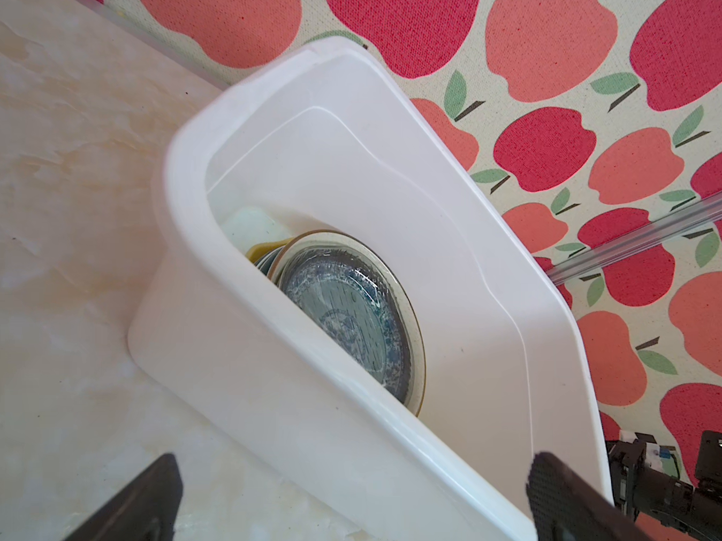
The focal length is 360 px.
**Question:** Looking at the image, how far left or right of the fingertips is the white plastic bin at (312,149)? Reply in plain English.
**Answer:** Relative to the jaws, the side-to-side position of the white plastic bin at (312,149) is 3.9 cm left.

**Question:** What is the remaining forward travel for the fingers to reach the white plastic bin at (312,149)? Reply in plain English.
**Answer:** Along the tool axis, the white plastic bin at (312,149) sits beyond the tool tip by 25.7 cm.

